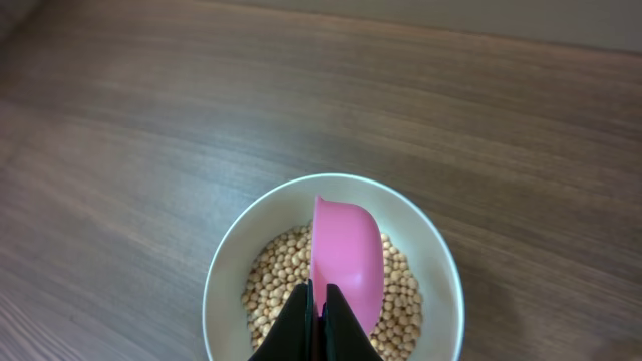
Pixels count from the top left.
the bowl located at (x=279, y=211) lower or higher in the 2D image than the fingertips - higher
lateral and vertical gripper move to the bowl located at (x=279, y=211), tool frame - 0.03m left, 0.06m down
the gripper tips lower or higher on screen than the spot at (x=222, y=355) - higher
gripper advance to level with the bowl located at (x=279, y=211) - 0.15m
